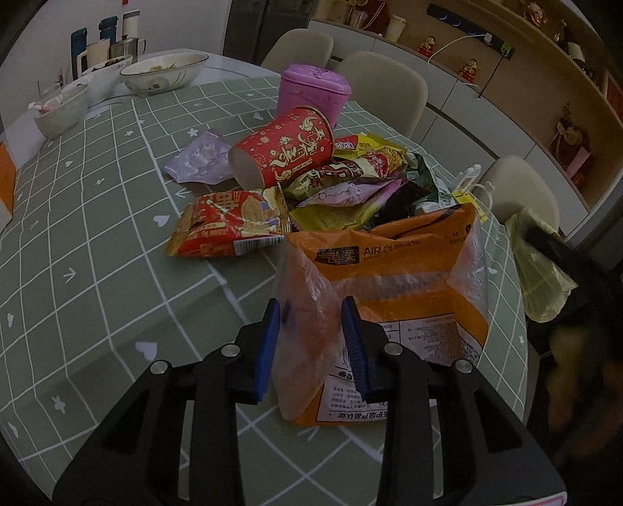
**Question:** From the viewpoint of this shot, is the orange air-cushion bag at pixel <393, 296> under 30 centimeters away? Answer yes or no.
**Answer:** Yes.

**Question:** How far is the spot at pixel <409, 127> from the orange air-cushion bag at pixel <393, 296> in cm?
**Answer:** 82.4

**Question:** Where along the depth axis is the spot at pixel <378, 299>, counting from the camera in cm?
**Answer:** 14.5

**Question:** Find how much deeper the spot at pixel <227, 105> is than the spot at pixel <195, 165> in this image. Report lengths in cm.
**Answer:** 9.7

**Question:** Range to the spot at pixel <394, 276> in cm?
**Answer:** 14.3

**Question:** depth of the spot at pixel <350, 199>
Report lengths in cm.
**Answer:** 18.5

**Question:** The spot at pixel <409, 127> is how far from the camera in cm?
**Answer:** 74.2

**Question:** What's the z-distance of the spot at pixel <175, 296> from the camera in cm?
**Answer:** 14.1

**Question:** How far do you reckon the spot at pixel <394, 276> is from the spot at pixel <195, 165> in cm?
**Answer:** 21.0

